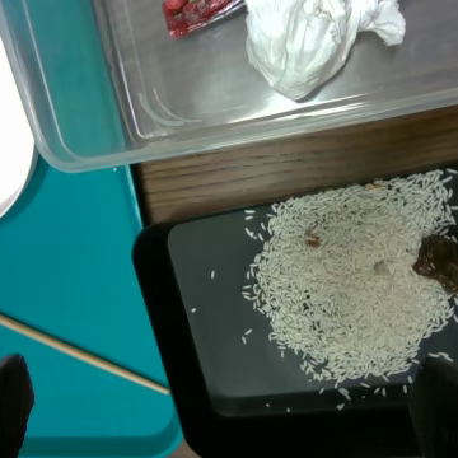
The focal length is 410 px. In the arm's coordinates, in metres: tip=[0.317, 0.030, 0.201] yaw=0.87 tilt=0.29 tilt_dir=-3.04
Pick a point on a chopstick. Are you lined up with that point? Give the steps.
Chopstick: pixel (88, 358)
Where the gripper would land: (282, 212)
Offset right in the picture ≈ -0.161 m
Offset up in the picture ≈ -0.136 m
Picture right, in the arm's axes = (cos(yaw), sin(yaw)) = (cos(0.87), sin(0.87)) = (0.645, 0.764)
Picture up, in the arm's axes = (-sin(yaw), cos(yaw)) = (-0.764, 0.645)
Move = offset right * picture right + offset up * picture up = -0.161 * (0.645, 0.764) + (-0.136) * (-0.764, 0.645) = (0.000, -0.211) m
Goal = tip + move = (0.317, 0.030) + (0.000, -0.211) = (0.317, -0.181) m
Distance to move = sqrt(0.000^2 + (-0.211)^2) = 0.211 m
Lined up (within 0.02 m)? 0.211 >= 0.02, so no
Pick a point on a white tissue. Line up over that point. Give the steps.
White tissue: pixel (303, 31)
Where the gripper would land: (282, 212)
Offset right in the picture ≈ 0.011 m
Offset up in the picture ≈ 0.106 m
Picture right, in the arm's axes = (cos(yaw), sin(yaw)) = (cos(0.87), sin(0.87)) = (0.645, 0.764)
Picture up, in the arm's axes = (-sin(yaw), cos(yaw)) = (-0.764, 0.645)
Move = offset right * picture right + offset up * picture up = 0.011 * (0.645, 0.764) + 0.106 * (-0.764, 0.645) = (-0.074, 0.077) m
Goal = tip + move = (0.317, 0.030) + (-0.074, 0.077) = (0.243, 0.107) m
Distance to move = sqrt((-0.074)^2 + 0.077^2) = 0.107 m
Lined up before the move (within 0.02 m)? 0.107 >= 0.02, so no
